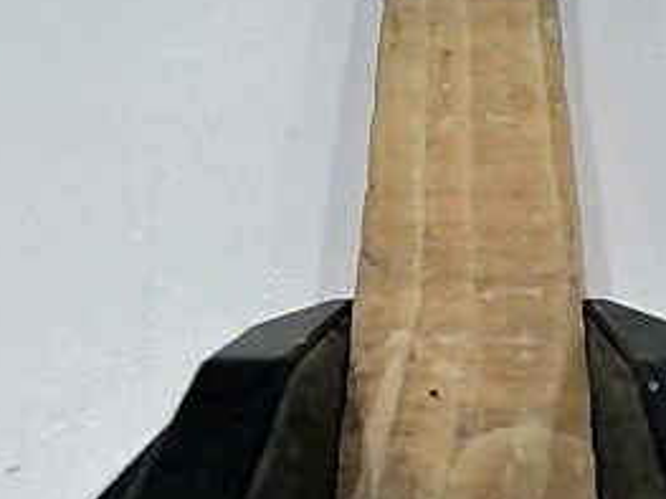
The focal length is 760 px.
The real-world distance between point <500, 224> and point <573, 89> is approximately 1.4 inches.
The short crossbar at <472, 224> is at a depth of 4.0 inches.
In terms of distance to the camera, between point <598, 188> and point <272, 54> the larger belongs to point <272, 54>.
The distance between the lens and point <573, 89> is 4.8 inches.
